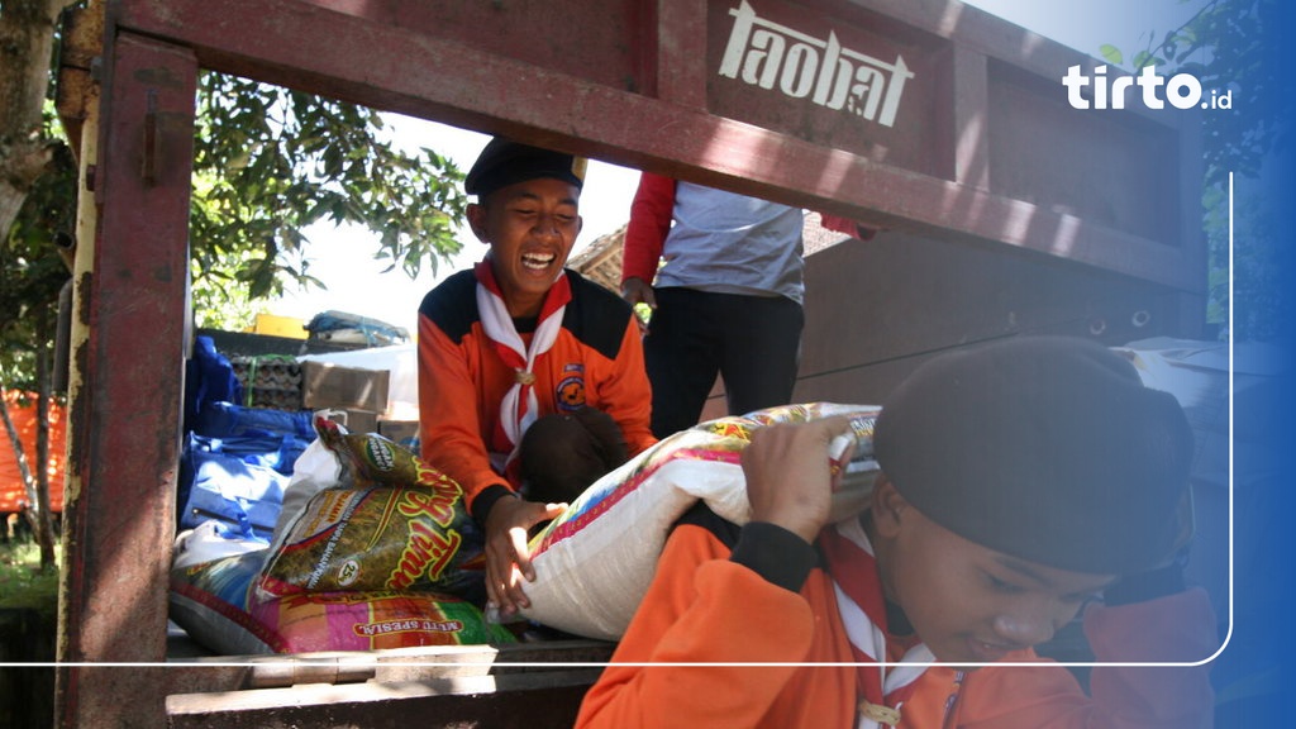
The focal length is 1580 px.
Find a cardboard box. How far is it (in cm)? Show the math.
Pixel: (343, 387)
Opposite edges: (303, 382), (386, 392)
Apparent size = sqrt((386 - 303)^2 + (392 - 382)^2) = 84 px
Real size: about 25.7 cm
Depth = focal length * real size / apparent size = 1580 * 25.7 / 84 = 483.4 cm
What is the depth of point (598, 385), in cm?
282.6
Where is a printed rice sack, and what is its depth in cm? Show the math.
Pixel: (647, 509)
Opposite edges: (487, 614), (876, 408)
Apparent size = sqrt((876 - 487)^2 + (614 - 408)^2) = 440 px
Real size: about 56.0 cm
Depth = focal length * real size / apparent size = 1580 * 56.0 / 440 = 201.1 cm
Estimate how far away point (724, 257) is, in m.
3.204
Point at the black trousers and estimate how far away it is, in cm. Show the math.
Pixel: (719, 351)
Opposite edges: (648, 373), (804, 324)
Apparent size = sqrt((804 - 648)^2 + (373 - 324)^2) = 164 px
Real size: about 33.3 cm
Depth = focal length * real size / apparent size = 1580 * 33.3 / 164 = 320.8 cm
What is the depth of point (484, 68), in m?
2.116
